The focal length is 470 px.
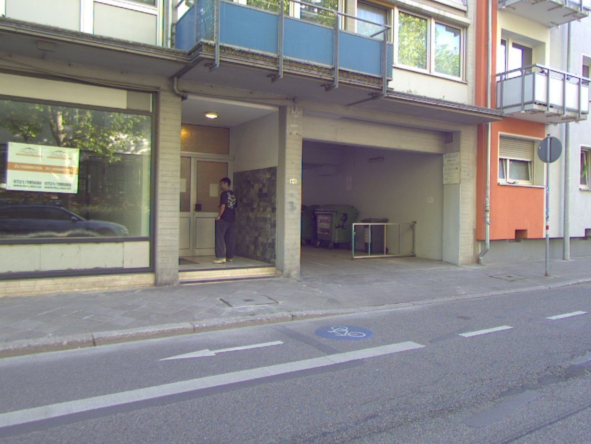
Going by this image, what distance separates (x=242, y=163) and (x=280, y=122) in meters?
1.85

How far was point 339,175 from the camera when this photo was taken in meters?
16.7

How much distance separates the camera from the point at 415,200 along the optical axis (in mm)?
13664

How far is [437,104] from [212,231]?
5.63m

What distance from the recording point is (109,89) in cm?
765

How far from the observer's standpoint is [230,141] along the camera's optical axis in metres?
11.4

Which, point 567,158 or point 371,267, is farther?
point 567,158

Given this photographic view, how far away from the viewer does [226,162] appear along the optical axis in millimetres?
11415

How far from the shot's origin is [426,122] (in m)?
11.5

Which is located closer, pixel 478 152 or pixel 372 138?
pixel 372 138

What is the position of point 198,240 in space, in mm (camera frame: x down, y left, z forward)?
(421, 2321, 11102)

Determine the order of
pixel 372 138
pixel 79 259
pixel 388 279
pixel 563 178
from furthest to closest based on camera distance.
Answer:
pixel 563 178, pixel 372 138, pixel 388 279, pixel 79 259

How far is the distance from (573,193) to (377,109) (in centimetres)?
815

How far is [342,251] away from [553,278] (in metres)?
5.40

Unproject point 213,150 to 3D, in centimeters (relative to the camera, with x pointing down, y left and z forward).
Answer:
(-166, 201, 1121)

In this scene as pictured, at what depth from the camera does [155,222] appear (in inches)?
319

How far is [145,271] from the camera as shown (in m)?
8.09

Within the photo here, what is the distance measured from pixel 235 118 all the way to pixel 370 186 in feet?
19.5

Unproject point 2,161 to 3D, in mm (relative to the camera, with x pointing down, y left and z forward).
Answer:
(-872, 4414, 6872)

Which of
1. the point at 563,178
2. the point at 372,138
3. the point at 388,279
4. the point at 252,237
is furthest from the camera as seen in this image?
the point at 563,178

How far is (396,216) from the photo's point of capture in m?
14.3

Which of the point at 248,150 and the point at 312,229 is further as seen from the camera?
the point at 312,229

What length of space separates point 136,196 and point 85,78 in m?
2.22
